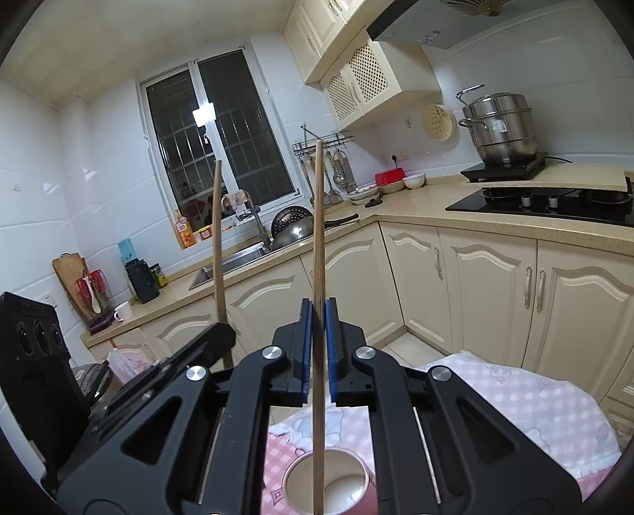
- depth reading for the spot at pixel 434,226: 831mm.
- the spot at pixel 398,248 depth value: 1139mm.
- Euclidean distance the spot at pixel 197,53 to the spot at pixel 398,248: 2000mm.
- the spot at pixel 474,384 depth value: 261mm.
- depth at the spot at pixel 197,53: 1282mm.
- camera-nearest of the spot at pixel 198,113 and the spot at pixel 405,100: The spot at pixel 405,100.
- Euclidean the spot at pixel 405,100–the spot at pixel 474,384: 1333mm.
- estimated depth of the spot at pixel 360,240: 1189mm.
